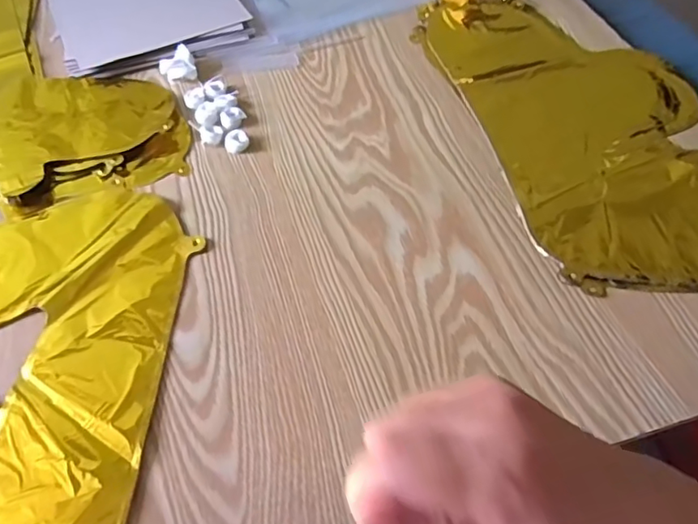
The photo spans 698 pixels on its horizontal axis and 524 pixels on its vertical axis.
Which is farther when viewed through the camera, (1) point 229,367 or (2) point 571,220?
(2) point 571,220

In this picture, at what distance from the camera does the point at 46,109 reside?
53.8cm

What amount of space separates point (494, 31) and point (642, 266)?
0.31m

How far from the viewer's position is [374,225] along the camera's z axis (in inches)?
18.83

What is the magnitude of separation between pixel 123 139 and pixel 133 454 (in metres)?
0.29

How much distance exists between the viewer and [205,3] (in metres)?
0.63

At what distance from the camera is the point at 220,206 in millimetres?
487

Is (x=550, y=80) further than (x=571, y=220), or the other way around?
(x=550, y=80)

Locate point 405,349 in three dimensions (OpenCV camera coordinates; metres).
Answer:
(0.039, 0.061, 0.420)

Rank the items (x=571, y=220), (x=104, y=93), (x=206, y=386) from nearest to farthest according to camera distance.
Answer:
1. (x=206, y=386)
2. (x=571, y=220)
3. (x=104, y=93)

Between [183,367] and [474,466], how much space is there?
0.27m

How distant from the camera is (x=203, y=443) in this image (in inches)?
14.94

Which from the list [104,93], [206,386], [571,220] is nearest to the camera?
[206,386]

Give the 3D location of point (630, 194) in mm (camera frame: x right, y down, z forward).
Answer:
(235, -59, 495)

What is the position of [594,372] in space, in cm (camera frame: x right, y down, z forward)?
(16.7, 7.4, 41.4)

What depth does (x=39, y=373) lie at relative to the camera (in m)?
0.39

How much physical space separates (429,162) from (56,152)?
1.134 feet

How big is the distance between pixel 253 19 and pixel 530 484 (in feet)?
1.89

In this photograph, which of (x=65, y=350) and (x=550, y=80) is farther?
(x=550, y=80)

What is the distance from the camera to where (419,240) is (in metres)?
0.47

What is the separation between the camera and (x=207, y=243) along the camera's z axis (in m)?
0.47

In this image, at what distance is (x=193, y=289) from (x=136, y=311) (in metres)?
0.04

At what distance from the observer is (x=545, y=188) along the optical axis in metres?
0.50
